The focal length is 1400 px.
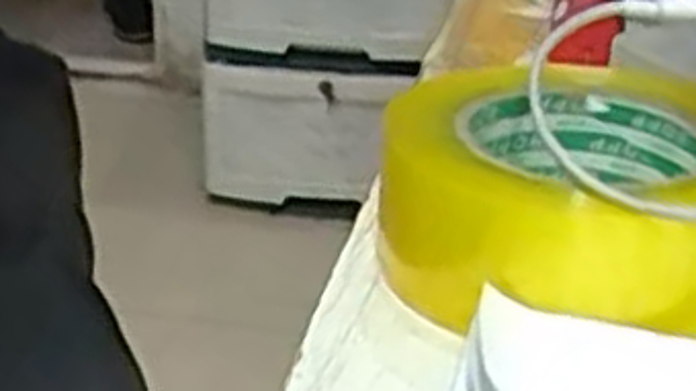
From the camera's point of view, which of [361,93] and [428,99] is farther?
[361,93]

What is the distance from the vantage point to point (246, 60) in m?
2.36

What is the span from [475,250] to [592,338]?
0.05 meters

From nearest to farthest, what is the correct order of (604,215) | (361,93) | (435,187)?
(604,215) → (435,187) → (361,93)

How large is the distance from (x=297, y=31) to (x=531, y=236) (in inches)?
77.69

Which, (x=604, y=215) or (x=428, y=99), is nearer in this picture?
(x=604, y=215)

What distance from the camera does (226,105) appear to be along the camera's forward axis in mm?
2492

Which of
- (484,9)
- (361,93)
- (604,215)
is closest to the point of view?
(604,215)

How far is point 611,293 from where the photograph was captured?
0.39 meters

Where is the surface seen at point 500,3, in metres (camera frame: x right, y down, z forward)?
(0.082, -0.103, 0.754)

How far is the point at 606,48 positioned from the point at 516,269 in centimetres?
18.1

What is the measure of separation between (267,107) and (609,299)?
2.07m

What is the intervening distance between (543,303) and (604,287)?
0.02 metres

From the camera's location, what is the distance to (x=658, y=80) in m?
0.48

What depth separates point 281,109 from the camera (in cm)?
240.7

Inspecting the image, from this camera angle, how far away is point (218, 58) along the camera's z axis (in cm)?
241.5

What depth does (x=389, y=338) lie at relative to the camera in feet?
1.36

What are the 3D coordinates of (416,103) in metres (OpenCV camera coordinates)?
(0.023, -0.030, 0.461)

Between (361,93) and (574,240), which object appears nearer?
(574,240)

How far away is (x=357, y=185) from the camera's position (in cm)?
234.6

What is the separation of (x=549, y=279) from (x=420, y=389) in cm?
4.9

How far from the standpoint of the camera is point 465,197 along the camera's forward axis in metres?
0.42

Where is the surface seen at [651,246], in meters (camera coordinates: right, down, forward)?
(0.084, 0.014, 0.385)
